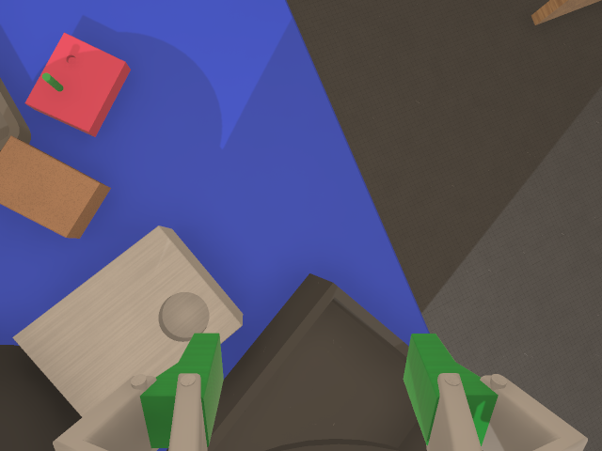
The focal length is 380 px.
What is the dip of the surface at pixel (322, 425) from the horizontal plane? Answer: 0°
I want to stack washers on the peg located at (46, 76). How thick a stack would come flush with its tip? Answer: 0.02 m
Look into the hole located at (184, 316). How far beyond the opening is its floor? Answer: 0.01 m
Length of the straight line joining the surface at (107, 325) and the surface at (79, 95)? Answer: 0.17 m
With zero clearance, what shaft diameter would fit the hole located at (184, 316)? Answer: 0.03 m
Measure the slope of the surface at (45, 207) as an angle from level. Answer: 0°
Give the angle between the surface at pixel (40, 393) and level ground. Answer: 87°
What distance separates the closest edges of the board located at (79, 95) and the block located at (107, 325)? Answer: 0.09 m
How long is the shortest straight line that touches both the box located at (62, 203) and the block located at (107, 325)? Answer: 0.04 m
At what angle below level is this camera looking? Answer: 81°
